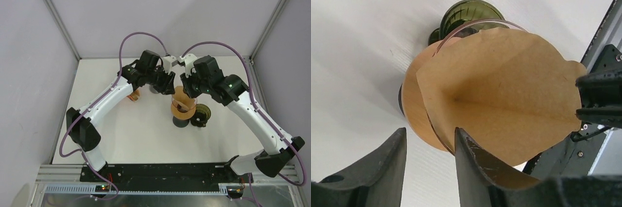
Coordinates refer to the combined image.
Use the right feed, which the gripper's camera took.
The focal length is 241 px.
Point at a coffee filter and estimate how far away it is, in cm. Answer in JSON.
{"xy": [504, 96], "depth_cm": 20.0}
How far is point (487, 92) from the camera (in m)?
0.210
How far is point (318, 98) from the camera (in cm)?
34.4
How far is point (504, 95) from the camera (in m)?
0.201
